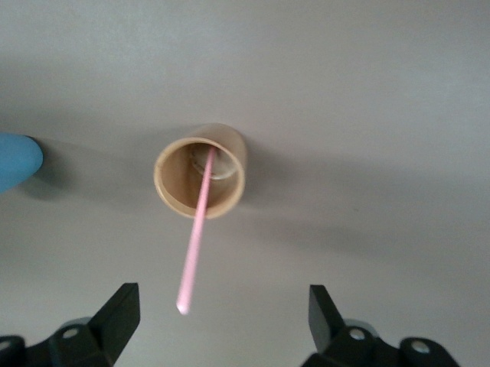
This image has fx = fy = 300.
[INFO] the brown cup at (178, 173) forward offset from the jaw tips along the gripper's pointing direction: 17.2 cm
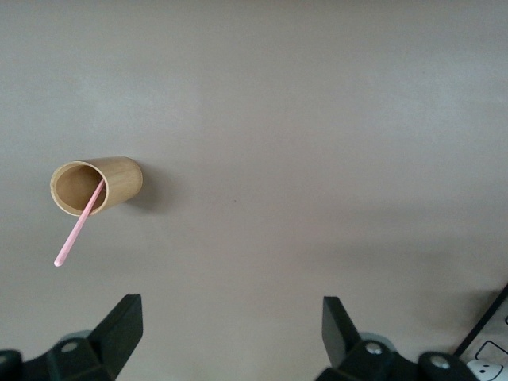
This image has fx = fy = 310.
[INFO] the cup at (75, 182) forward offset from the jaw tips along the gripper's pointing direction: 31.4 cm
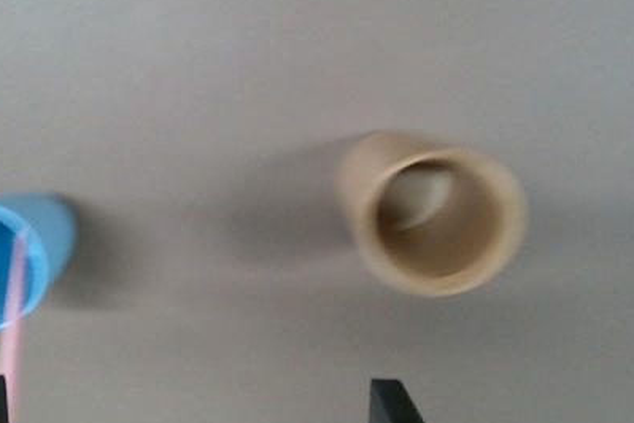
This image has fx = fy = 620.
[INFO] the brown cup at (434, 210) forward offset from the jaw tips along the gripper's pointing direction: 28.1 cm
